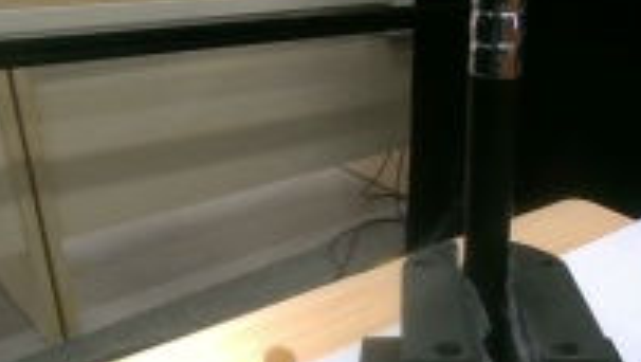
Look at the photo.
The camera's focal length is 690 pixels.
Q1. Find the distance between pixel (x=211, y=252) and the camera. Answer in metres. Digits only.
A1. 1.89

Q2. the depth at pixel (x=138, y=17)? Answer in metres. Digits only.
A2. 1.36

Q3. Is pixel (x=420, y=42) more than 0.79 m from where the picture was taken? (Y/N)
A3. Y.

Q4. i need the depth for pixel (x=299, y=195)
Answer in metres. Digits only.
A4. 2.06

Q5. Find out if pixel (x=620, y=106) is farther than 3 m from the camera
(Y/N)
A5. N.

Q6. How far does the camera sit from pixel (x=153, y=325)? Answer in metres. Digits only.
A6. 1.65

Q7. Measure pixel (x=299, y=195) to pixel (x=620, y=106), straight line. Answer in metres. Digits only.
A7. 1.02

